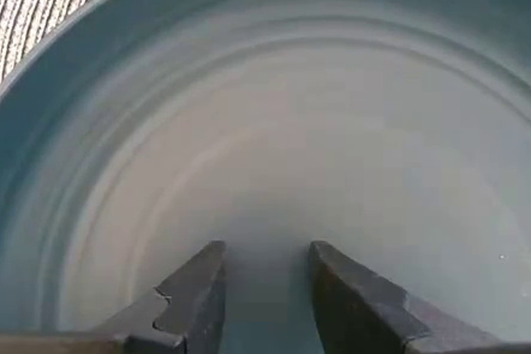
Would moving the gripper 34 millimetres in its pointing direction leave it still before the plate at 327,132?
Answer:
no
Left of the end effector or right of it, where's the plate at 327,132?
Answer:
Pretty sure it's right.
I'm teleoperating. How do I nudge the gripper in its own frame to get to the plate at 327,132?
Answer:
You'd move 19 millimetres right, 33 millimetres up and 22 millimetres forward.
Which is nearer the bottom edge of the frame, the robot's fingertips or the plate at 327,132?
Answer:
The robot's fingertips are nearer the bottom of the frame than the plate at 327,132.
